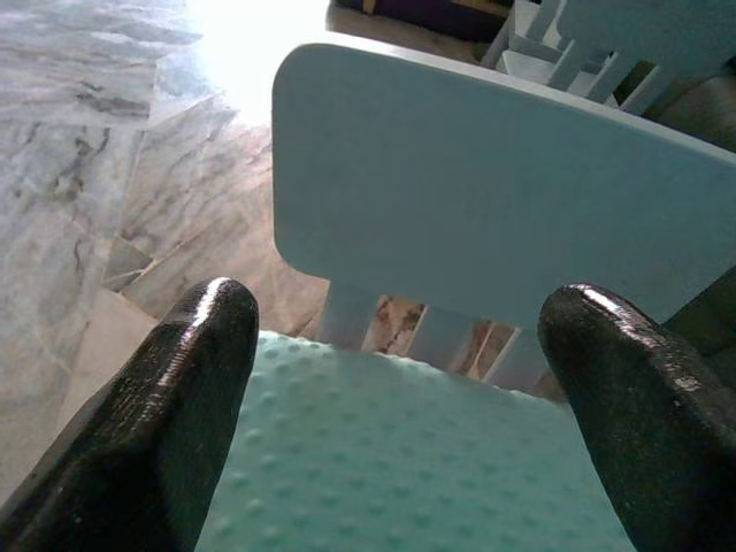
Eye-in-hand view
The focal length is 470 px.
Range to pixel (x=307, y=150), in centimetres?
33.1 cm

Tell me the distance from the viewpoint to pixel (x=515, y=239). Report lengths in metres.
0.364 m

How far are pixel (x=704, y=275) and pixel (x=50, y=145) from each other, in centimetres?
120.7 cm

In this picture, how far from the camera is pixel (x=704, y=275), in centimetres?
37.0 cm

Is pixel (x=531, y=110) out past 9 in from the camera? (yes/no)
Yes

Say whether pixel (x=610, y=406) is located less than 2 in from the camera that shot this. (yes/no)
No

